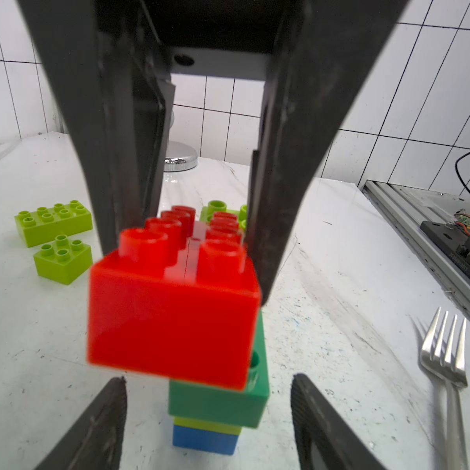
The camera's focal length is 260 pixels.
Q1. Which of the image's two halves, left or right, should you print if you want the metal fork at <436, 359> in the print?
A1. right

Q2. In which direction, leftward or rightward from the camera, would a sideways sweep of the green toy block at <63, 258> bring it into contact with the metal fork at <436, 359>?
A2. rightward

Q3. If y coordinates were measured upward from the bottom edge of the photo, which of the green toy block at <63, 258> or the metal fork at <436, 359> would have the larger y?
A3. the green toy block

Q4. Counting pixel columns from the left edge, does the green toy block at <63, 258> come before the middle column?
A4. yes

